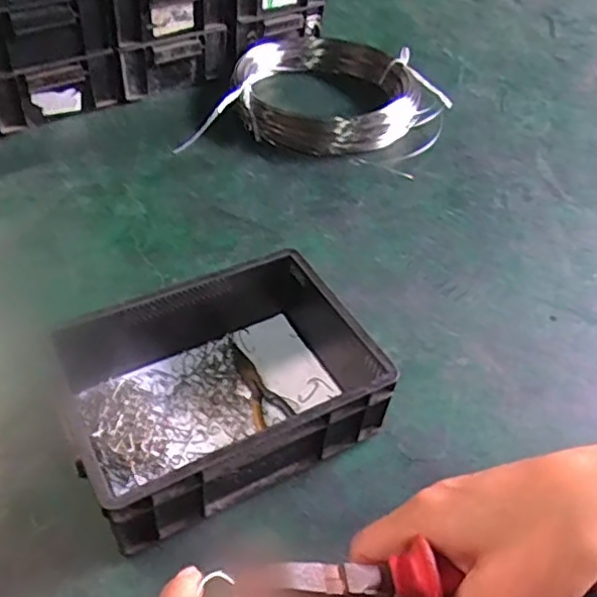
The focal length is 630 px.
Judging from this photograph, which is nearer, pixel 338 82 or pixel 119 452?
pixel 119 452

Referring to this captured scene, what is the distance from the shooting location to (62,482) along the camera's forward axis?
69.9 cm

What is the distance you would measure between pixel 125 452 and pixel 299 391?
225mm

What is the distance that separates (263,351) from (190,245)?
260 millimetres

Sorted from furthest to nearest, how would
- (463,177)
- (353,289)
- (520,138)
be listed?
(520,138)
(463,177)
(353,289)

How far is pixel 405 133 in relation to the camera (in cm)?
124.3

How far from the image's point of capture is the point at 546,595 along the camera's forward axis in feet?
0.739

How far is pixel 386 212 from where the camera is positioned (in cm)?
110.4

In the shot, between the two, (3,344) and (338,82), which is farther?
(338,82)

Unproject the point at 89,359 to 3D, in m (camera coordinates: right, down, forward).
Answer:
(-0.273, 0.080, 0.820)

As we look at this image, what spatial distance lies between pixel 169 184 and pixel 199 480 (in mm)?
639

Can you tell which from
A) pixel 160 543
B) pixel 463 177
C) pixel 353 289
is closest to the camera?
pixel 160 543

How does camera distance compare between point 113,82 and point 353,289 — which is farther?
point 113,82

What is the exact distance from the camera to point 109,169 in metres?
1.130

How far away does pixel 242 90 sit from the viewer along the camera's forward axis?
1232mm

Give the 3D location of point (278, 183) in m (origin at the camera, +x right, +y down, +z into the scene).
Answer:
(-0.036, -0.211, 1.145)

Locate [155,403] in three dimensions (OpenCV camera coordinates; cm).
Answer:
(-17.6, 13.0, 77.5)

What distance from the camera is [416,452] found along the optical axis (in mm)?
756

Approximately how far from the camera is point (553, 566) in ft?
0.742

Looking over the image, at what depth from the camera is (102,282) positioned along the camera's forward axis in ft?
3.025

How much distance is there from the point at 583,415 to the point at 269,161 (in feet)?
2.317

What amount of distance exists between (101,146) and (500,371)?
83.6 centimetres

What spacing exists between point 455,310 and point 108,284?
51.6cm
